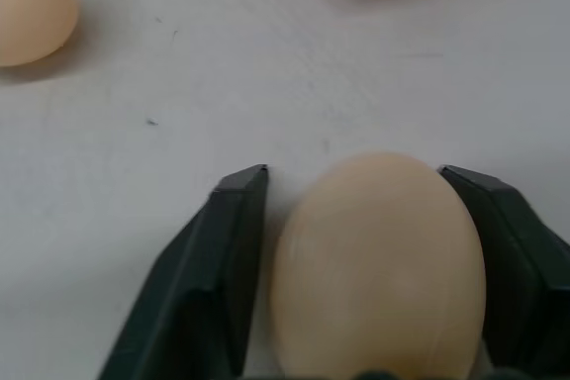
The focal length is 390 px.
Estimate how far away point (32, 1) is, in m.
0.10
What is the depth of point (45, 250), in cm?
8.9
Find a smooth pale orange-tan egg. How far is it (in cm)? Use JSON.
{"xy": [379, 286], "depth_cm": 6.7}
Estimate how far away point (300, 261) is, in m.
0.07
